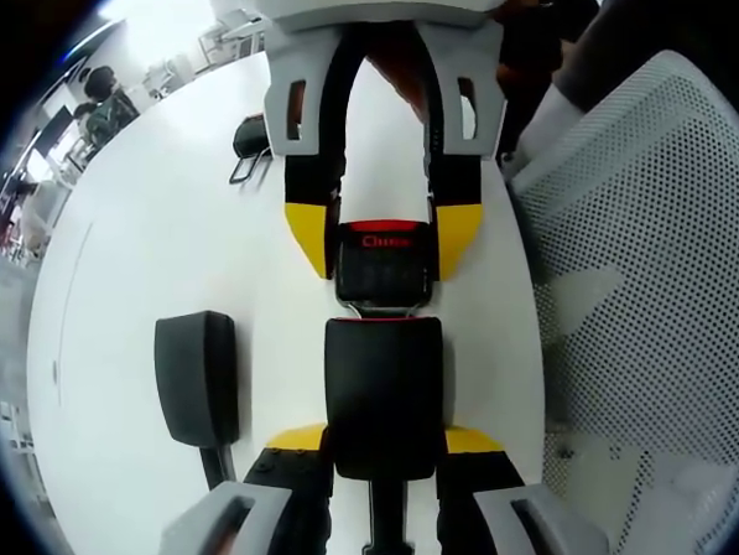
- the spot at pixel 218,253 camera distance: 16.6 cm
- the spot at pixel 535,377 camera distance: 11.9 cm
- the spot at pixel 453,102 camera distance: 8.4 cm
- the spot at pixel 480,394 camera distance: 11.9 cm
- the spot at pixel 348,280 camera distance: 12.9 cm
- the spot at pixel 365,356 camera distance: 10.3 cm
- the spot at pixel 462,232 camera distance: 11.6 cm
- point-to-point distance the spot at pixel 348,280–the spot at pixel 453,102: 9.5 cm
